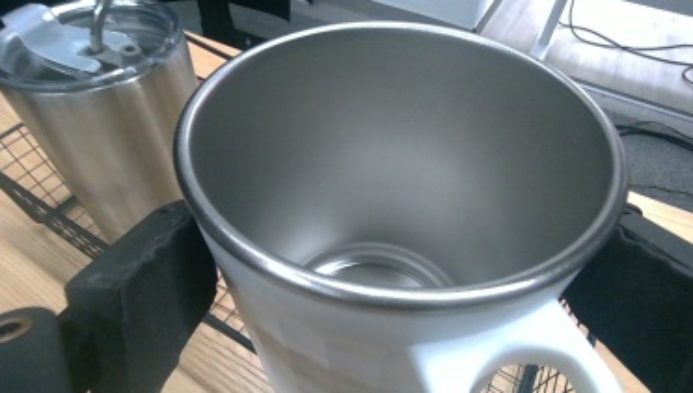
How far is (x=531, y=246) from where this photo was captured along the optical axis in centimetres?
9.4

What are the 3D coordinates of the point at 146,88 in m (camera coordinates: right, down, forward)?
(-0.094, -0.051, 0.190)

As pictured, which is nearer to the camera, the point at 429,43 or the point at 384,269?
the point at 429,43

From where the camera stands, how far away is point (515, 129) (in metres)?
0.098

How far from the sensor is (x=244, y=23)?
5.699 feet

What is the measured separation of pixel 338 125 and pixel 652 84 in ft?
6.185

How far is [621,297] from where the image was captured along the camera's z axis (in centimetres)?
7.5

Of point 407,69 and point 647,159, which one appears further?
point 647,159

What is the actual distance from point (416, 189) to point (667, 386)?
77 millimetres

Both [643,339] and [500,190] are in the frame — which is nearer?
[643,339]

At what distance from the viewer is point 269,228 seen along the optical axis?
0.377 ft

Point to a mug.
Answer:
[395, 239]

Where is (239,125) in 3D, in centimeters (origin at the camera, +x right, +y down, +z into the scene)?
(-2.5, -1.6, 9.3)

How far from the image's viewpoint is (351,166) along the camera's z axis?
4.98 inches

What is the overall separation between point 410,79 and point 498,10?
204.3 centimetres

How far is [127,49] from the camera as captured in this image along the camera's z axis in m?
0.192

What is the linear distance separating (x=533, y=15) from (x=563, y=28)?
144 millimetres

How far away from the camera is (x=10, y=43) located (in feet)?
0.621
